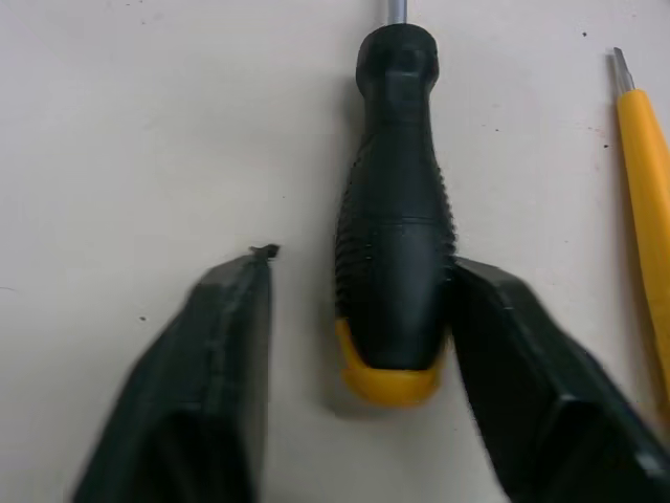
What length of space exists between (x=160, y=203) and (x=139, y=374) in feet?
0.194

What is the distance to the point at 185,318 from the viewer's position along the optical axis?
0.220ft

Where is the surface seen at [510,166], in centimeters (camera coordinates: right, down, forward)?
(4.9, -2.3, 11.3)

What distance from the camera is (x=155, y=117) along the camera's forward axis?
11.6 cm

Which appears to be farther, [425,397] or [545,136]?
[545,136]

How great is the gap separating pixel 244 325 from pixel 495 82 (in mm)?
100

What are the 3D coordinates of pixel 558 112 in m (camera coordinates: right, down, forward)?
(0.066, -0.040, 0.119)

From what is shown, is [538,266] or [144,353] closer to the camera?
[144,353]

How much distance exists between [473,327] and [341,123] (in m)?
0.064

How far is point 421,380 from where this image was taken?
0.272 feet

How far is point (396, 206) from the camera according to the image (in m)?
0.090

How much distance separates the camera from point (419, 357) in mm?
82

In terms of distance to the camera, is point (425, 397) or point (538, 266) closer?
point (425, 397)

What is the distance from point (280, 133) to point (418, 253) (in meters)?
0.053

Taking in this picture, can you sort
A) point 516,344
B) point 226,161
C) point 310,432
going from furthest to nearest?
point 226,161 > point 310,432 > point 516,344

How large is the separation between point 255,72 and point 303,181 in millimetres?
38

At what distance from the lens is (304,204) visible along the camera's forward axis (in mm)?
105

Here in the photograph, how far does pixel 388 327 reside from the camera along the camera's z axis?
8.3 centimetres

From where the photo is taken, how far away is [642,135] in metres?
0.113

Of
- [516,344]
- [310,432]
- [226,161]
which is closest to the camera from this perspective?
[516,344]

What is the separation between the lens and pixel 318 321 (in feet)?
0.311

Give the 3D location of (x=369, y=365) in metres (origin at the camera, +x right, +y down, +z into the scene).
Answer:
(0.007, 0.024, 0.085)

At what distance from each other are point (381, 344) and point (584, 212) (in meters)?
0.071
